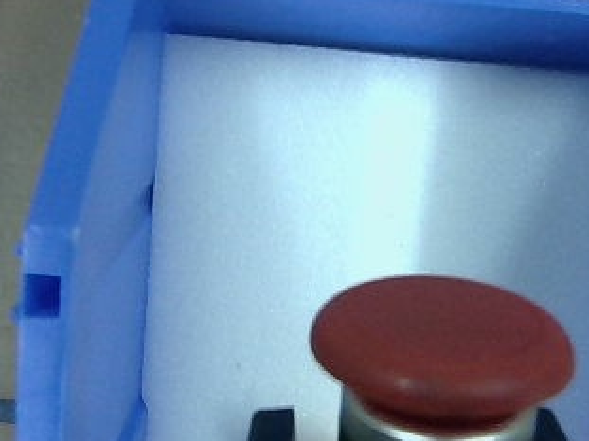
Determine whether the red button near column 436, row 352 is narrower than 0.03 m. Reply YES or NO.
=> NO
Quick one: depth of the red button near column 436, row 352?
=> 5.3 in
